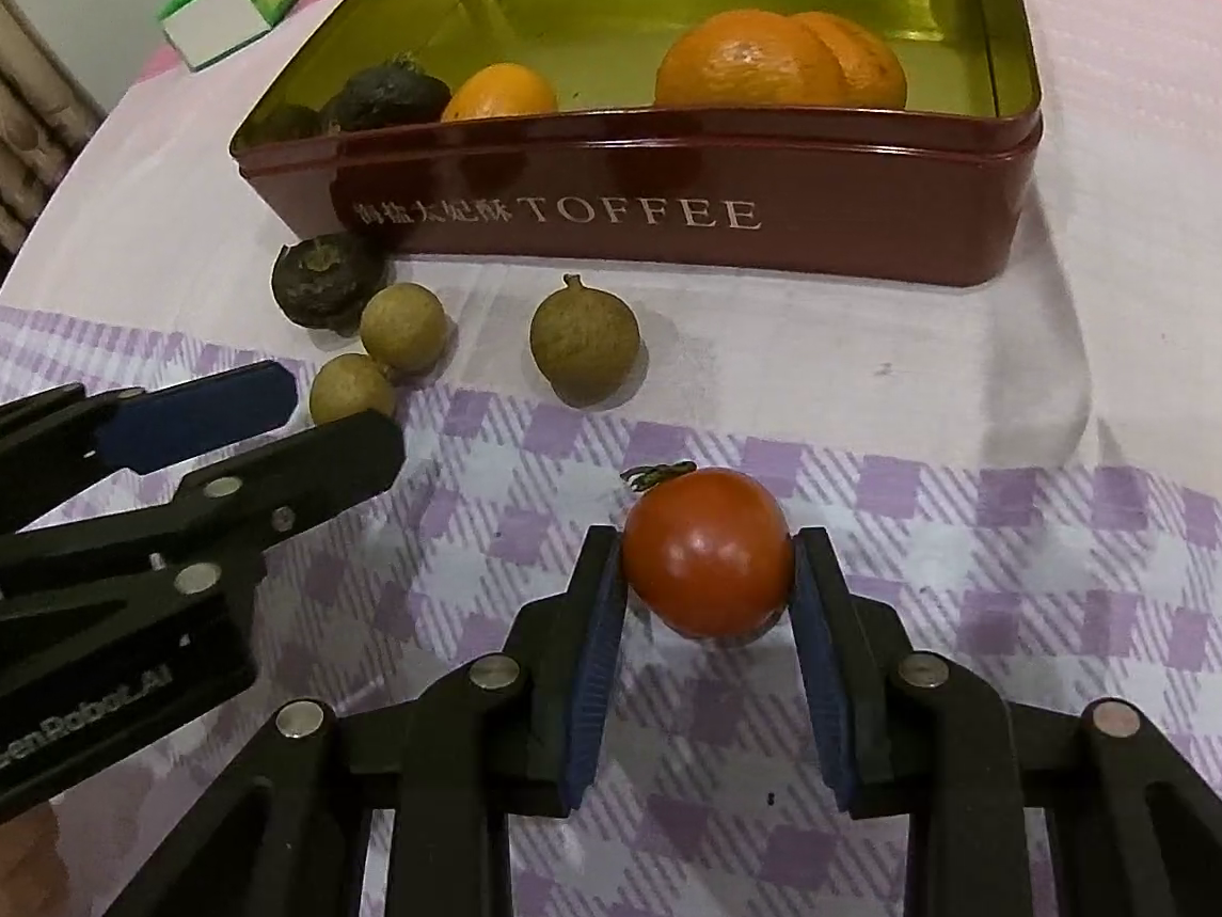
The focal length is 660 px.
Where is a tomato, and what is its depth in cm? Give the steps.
Location: (705, 547)
Edge pixels: (621, 553), (791, 553)
Apparent span = 791 - 621 = 170 px
Actual span: about 3.0 cm
Depth = focal length * actual span / apparent span = 660 * 3.0 / 170 = 11.6 cm
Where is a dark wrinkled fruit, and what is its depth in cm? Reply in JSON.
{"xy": [326, 282], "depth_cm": 16.4}
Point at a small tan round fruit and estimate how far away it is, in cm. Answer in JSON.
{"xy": [349, 382], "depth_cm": 14.6}
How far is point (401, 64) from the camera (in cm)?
16.8
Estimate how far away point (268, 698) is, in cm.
13.0
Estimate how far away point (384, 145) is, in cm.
14.5
